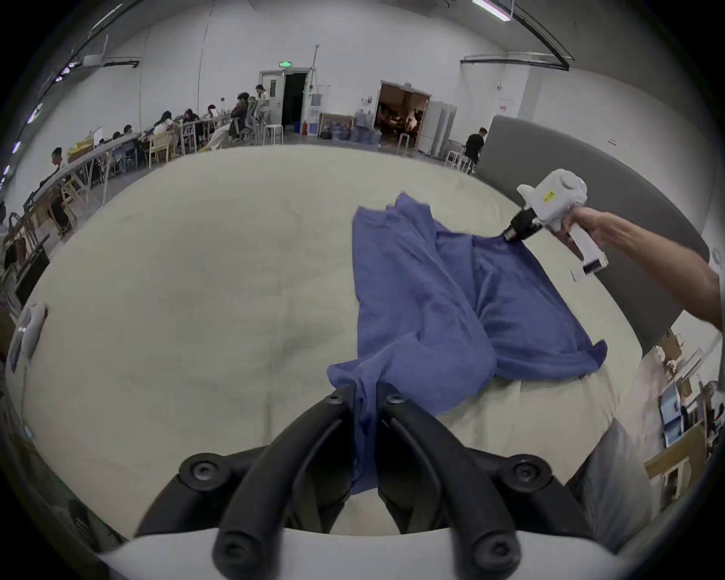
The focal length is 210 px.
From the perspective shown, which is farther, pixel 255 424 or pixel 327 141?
pixel 327 141

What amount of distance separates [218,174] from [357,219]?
2.068 ft

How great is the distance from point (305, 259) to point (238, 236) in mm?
142

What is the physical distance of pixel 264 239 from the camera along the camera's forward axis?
33.5 cm

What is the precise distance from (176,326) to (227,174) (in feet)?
2.213

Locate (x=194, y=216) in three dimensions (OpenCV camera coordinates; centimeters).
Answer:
(-38.1, -16.9, 37.0)

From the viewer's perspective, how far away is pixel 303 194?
0.501m

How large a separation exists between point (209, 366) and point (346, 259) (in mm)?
239

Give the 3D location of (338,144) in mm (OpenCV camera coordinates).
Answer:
(-685, -4051, 5023)

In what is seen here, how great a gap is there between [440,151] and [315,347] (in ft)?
22.691

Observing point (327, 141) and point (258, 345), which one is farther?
point (327, 141)

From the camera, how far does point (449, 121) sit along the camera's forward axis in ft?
14.927

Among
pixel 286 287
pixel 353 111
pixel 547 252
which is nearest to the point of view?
pixel 286 287

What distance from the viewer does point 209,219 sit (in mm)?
364

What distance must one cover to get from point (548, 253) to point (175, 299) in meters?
0.982

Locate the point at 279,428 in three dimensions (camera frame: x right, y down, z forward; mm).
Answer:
(-72, 119, 153)

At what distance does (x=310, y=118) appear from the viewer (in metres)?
4.759

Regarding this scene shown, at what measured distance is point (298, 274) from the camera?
0.288m

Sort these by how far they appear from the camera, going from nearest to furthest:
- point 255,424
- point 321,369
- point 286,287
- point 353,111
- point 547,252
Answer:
point 255,424
point 321,369
point 286,287
point 547,252
point 353,111

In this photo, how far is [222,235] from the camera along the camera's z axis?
0.328 metres

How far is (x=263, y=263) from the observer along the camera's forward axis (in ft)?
0.954

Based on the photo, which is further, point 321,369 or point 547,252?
point 547,252

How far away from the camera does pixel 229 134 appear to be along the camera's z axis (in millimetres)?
2907
